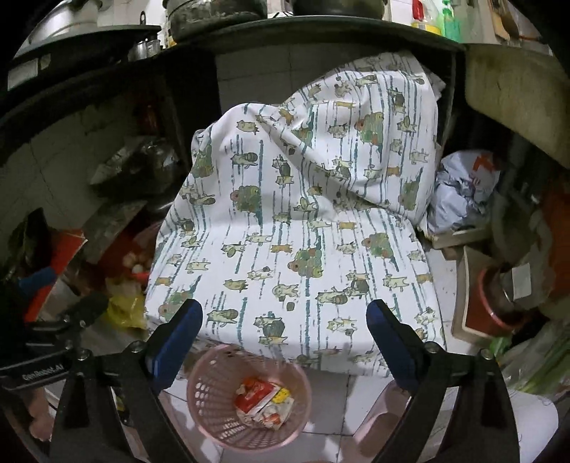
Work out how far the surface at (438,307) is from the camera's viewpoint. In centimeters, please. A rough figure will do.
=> The depth is 31 cm.
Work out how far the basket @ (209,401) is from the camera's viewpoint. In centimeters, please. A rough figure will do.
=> The depth is 37 cm.
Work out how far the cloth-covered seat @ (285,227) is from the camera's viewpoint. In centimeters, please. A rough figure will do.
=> The depth is 49 cm.
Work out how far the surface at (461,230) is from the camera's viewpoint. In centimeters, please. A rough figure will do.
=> The depth is 51 cm.
